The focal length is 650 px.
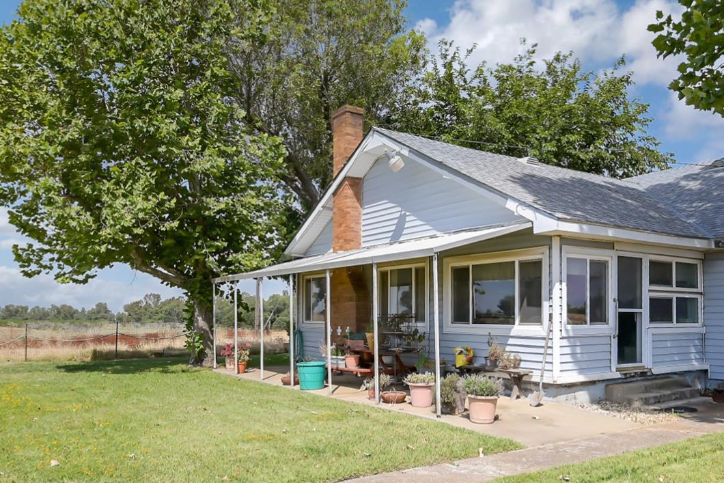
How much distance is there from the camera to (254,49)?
24.3 m

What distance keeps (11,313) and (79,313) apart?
14.1 ft

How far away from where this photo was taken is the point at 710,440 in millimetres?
7895

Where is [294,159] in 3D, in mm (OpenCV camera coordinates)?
(-2720, -3381, 26978)

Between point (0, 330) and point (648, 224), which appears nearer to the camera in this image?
point (648, 224)

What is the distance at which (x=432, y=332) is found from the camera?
13807 mm

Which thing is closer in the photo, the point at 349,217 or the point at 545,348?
the point at 545,348

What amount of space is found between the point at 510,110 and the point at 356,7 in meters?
7.58

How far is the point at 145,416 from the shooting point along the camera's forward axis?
414 inches

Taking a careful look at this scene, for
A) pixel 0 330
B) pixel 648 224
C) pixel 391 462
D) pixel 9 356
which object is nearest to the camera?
pixel 391 462

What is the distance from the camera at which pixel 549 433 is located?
875 cm

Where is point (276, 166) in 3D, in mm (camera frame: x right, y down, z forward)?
(-2538, -2286, 19935)

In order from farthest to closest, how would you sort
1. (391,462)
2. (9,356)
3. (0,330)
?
(0,330) → (9,356) → (391,462)

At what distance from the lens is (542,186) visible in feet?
43.5

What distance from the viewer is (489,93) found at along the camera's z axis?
27777 mm

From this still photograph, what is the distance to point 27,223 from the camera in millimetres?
18243

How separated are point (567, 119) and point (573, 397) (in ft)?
58.9

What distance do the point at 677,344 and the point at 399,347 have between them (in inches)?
218

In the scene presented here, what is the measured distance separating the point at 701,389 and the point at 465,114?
17.1m

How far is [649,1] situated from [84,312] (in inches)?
1789

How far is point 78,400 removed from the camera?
12491mm

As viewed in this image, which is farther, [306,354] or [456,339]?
[306,354]

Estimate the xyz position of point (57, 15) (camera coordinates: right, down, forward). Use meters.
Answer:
(-7.40, -5.54, 16.38)
